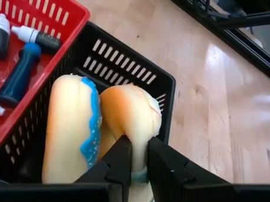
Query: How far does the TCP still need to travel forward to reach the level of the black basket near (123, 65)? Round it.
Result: Around 0.11 metres to go.
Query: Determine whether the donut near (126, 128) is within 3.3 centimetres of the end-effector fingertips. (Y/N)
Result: Y.
